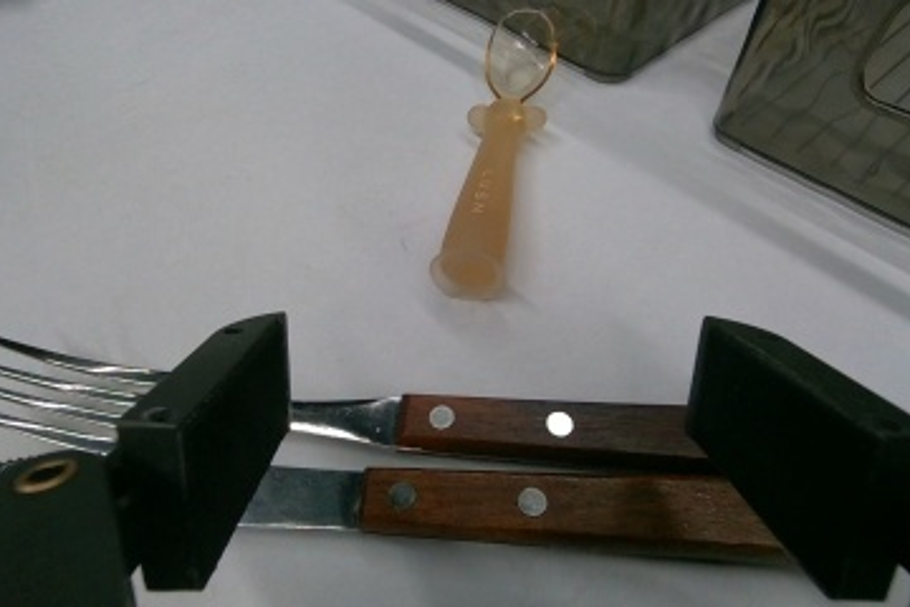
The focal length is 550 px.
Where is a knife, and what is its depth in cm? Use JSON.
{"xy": [655, 514], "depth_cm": 11.0}
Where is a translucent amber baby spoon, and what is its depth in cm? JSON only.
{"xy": [521, 44], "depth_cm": 23.0}
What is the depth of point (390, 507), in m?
0.114
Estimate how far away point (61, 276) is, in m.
0.171
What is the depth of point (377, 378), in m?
0.143
